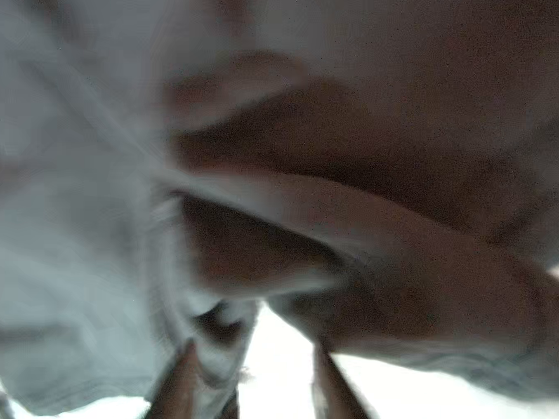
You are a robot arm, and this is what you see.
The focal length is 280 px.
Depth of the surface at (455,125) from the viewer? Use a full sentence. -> The surface at (455,125) appears at a camera distance of 111 mm.
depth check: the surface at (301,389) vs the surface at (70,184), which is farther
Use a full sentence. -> Of the surface at (301,389) and the surface at (70,184), the one sitting further away is the surface at (301,389).
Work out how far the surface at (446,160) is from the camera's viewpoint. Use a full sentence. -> The scene depth at the surface at (446,160) is 118 mm.
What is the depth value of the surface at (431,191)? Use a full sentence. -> The estimated depth of the surface at (431,191) from the camera is 124 mm.
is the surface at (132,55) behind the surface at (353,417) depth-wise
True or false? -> True.
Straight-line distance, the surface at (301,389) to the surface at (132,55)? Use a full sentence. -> The surface at (301,389) and the surface at (132,55) sit about 202 mm from each other.
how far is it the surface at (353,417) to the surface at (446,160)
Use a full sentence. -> From the surface at (353,417) to the surface at (446,160) it is 95 mm.
